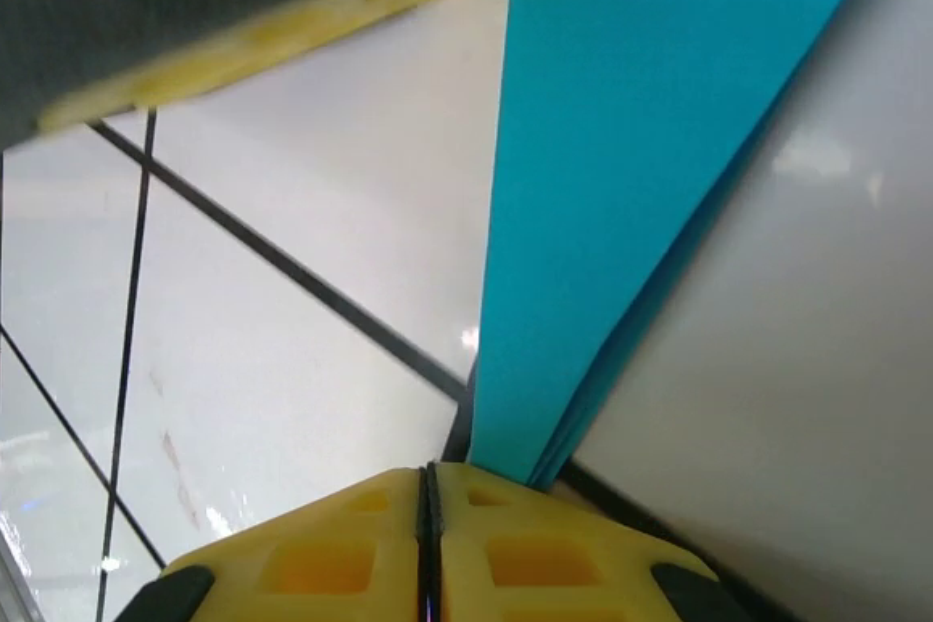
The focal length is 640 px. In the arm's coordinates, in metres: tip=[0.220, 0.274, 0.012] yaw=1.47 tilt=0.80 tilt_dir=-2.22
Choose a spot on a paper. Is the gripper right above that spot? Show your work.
Paper: at (627, 163)
Where the gripper would land: (450, 490)
Error right in the picture ~ 0.030 m
Error up in the picture ~ 0.046 m
Picture right, in the arm's axes = (cos(yaw), sin(yaw)) = (cos(1.47), sin(1.47)) = (0.101, 0.995)
Picture up, in the arm's axes = (-sin(yaw), cos(yaw)) = (-0.995, 0.101)
Move = error right * picture right + error up * picture up = 0.030 * (0.101, 0.995) + 0.046 * (-0.995, 0.101) = (-0.043, 0.034) m
Target = tip + move = (0.220, 0.274) + (-0.043, 0.034) = (0.177, 0.308) m
Length of the move = sqrt((-0.043)**2 + 0.034**2) = 0.055 m
Lined up (within 0.02 m)? 0.055 >= 0.02, so no
